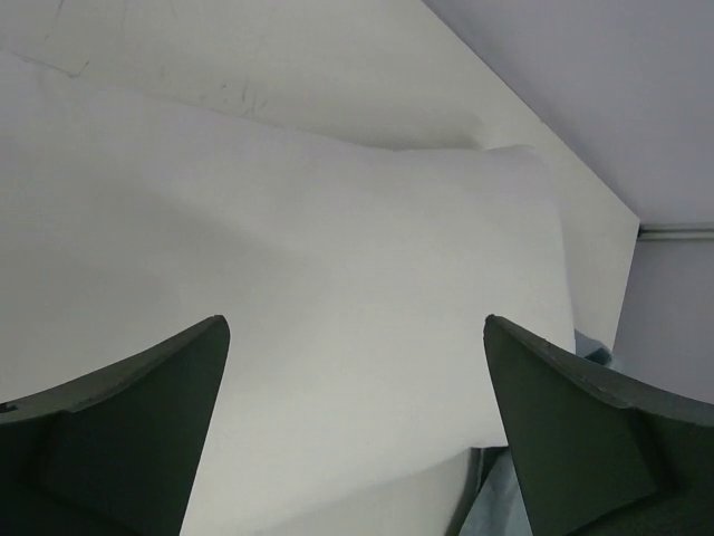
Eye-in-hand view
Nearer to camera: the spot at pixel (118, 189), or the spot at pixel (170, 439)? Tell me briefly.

The spot at pixel (170, 439), by the look of it.

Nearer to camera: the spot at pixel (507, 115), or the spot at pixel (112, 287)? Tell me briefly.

The spot at pixel (112, 287), by the look of it.

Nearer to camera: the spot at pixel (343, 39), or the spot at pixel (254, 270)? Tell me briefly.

The spot at pixel (254, 270), by the look of it.

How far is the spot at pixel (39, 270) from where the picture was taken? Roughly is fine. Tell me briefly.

323 millimeters or so.

